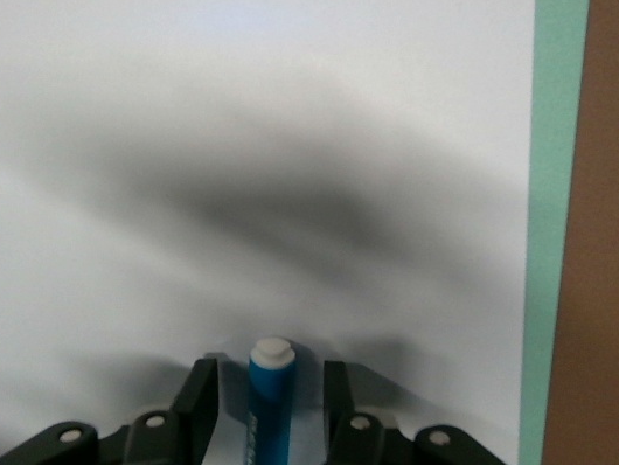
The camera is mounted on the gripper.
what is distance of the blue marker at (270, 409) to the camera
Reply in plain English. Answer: It's roughly 154 mm from the lens.
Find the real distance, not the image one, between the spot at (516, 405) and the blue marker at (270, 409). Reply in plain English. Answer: Roughly 90 mm.
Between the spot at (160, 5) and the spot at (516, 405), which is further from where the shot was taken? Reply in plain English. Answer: The spot at (516, 405) is farther.
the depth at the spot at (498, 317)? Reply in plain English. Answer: Roughly 159 mm.
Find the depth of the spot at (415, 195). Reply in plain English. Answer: Roughly 150 mm from the viewpoint.
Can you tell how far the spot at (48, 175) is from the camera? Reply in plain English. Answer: The camera is 150 mm from the spot at (48, 175).
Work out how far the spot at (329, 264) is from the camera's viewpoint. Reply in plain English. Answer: 155 mm or so.
